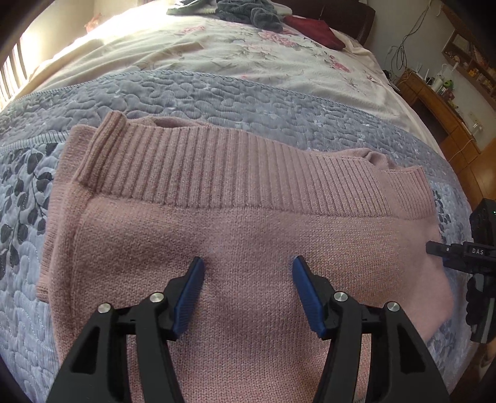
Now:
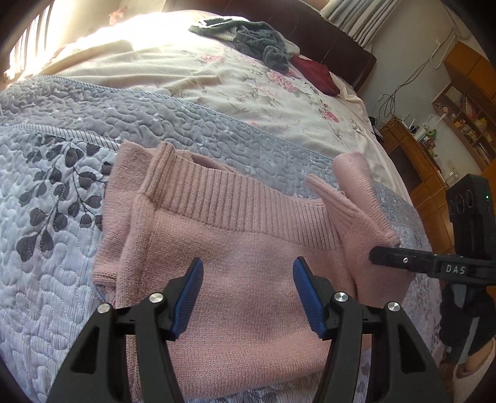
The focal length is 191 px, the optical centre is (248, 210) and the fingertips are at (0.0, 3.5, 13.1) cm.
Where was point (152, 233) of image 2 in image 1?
[76, 230]
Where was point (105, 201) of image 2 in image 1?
[51, 199]
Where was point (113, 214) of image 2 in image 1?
[52, 212]
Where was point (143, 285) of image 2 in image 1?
[75, 302]
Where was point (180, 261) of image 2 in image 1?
[120, 265]
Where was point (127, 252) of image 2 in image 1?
[52, 259]
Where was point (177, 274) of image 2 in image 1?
[118, 283]
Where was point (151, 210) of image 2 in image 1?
[82, 198]
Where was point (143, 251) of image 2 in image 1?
[66, 256]
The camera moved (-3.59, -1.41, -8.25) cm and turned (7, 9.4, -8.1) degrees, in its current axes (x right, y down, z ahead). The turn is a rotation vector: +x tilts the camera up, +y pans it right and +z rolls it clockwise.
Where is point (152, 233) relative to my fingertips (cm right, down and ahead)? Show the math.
Match in image 1: (76, 230)
Lens distortion: too large to triangulate
Depth ≈ 15.4 cm
Right of the camera ≈ -8.6 cm
Down from the camera ≈ 2.0 cm
Offset = (right, down, depth) − fingertips = (-8.6, 2.0, 15.4) − (0.0, 3.5, 13.1) = (-8.6, -1.5, 2.3) cm
Between the fingers? no
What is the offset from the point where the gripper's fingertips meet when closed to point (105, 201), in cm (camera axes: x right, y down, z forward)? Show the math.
Match in image 1: (51, 199)
Lens distortion: too large to triangulate
Depth ≈ 14.7 cm
Right of the camera ≈ -13.8 cm
Down from the camera ≈ -0.9 cm
Offset = (right, down, depth) − fingertips = (-13.8, -0.9, 14.7) − (0.0, 3.5, 13.1) = (-13.8, -4.4, 1.6) cm
Between the fingers? no
